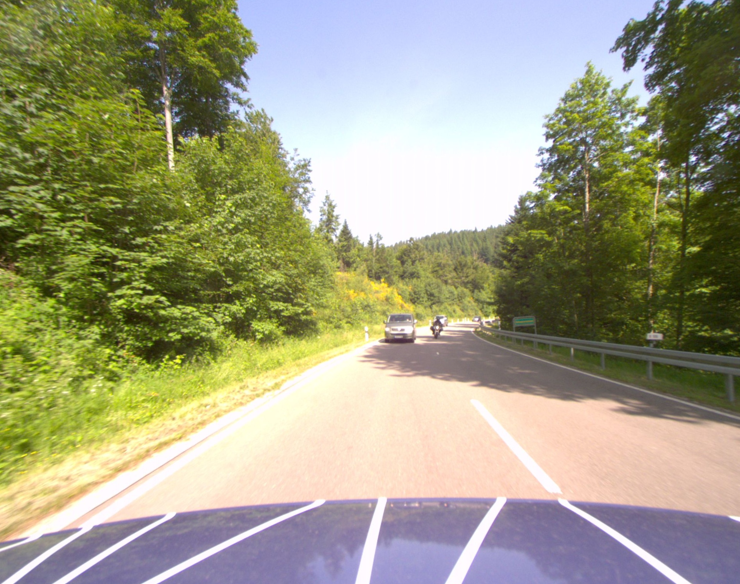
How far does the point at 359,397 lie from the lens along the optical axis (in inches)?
291

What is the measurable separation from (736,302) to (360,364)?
11.9 m

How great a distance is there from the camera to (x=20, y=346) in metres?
6.04

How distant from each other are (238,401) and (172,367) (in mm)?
3459

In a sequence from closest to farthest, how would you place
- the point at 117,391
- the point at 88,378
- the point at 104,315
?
1. the point at 88,378
2. the point at 117,391
3. the point at 104,315

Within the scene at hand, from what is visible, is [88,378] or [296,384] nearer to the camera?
[88,378]

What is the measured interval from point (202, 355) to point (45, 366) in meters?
4.37

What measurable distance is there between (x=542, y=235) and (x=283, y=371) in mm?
20340

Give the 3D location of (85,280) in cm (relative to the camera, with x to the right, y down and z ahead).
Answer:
(-615, -23, 796)

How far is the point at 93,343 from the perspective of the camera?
7.11 m

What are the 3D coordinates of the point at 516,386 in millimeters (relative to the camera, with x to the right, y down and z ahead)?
(3515, 2250, 8056)

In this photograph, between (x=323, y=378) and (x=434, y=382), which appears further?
(x=323, y=378)

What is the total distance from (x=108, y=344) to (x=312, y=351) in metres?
10.2

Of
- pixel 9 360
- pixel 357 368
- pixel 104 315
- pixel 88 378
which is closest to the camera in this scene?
pixel 9 360

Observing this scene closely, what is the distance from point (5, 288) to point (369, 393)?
8489mm

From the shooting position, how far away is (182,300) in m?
11.9

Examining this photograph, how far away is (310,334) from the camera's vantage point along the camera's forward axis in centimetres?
2099

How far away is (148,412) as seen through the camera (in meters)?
7.00

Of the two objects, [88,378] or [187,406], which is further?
[187,406]

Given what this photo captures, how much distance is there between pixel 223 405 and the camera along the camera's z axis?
6.64 meters

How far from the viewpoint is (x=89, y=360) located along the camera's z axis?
6987 mm

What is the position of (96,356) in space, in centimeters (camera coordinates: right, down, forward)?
(-529, 127, 699)

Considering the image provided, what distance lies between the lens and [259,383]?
368 inches
